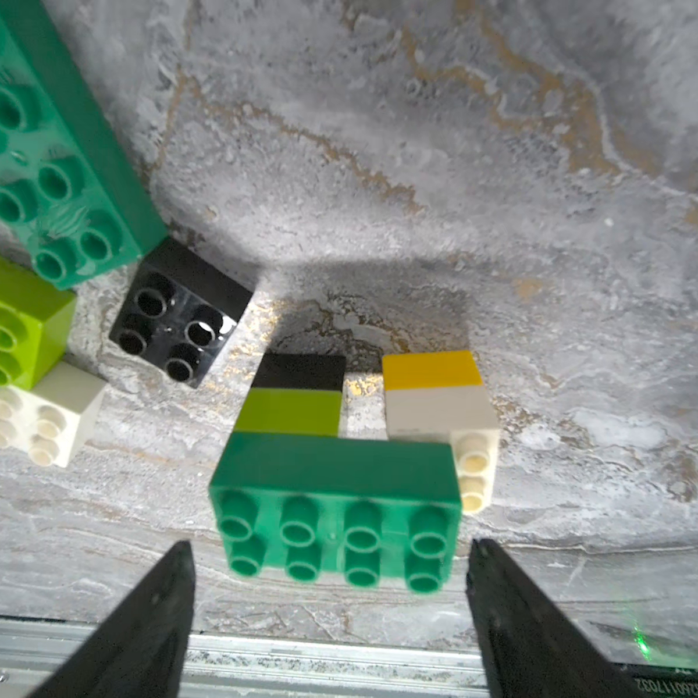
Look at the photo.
(1) In this image, how far are the gripper's fingertips from the giraffe near 333,483?
Solution: 1.8 cm
(2) How much space is there between your fingertips and the loose green brick near 20,140?
Solution: 12.7 cm
